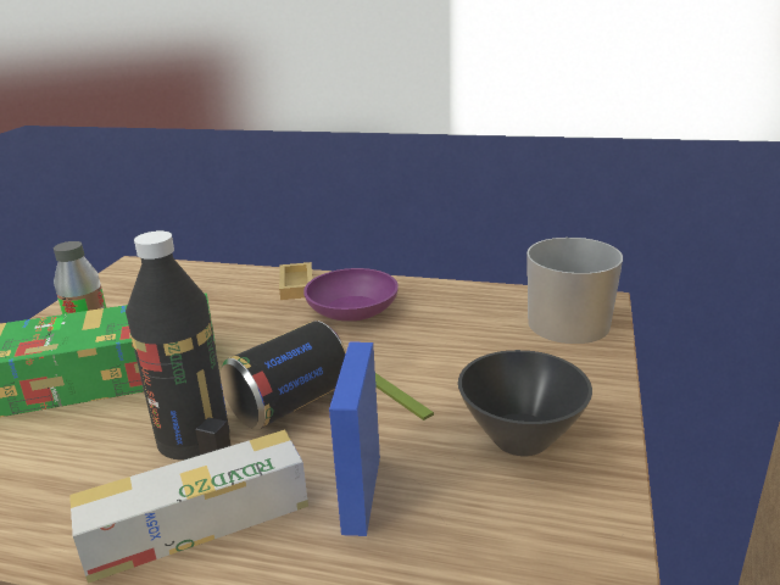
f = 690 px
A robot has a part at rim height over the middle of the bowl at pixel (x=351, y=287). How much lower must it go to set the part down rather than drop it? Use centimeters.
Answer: 3
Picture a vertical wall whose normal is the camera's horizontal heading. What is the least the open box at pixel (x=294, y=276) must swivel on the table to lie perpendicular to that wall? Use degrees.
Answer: 7
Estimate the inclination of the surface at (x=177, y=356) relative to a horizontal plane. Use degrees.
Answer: 90
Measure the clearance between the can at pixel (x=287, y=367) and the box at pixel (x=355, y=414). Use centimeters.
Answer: 8
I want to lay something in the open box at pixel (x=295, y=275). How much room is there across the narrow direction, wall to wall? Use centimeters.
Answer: 3
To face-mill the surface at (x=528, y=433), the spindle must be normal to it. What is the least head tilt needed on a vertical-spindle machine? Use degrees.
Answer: 65
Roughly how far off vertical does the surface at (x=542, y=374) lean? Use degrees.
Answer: 27
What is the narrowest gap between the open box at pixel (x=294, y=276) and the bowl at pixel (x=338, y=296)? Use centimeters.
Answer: 1
